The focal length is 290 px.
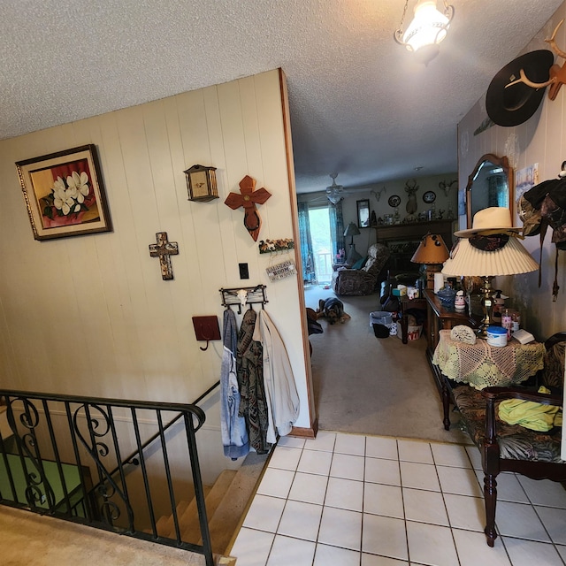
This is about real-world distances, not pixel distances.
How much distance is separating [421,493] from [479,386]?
0.66 m

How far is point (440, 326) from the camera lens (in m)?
2.39

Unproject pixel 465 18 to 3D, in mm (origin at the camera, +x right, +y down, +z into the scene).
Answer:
(935, -1357, 1467)

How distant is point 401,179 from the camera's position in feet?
21.5

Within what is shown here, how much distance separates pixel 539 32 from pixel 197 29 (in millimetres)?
1859

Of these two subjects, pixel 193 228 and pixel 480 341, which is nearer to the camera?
pixel 480 341

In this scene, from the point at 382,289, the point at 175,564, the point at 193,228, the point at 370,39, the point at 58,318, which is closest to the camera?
the point at 175,564

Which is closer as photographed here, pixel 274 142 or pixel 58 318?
pixel 274 142

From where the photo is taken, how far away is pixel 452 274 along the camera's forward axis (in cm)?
165

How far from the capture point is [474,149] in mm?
2633

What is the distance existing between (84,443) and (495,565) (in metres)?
1.83

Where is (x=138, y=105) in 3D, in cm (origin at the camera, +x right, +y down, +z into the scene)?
(-100, -122, 198)

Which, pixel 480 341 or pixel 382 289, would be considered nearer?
pixel 480 341

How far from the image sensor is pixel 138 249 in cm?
217

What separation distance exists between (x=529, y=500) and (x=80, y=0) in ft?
10.1

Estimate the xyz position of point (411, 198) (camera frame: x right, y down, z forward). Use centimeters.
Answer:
(298, -195, 662)

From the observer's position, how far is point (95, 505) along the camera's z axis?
2592mm

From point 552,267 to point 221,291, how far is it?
1.99 metres

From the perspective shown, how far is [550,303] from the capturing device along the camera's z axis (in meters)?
1.65

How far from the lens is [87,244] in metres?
2.29

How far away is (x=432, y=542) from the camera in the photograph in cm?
130

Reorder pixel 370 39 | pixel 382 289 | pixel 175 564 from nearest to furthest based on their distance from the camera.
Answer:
pixel 175 564, pixel 370 39, pixel 382 289

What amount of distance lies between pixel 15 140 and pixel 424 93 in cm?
328
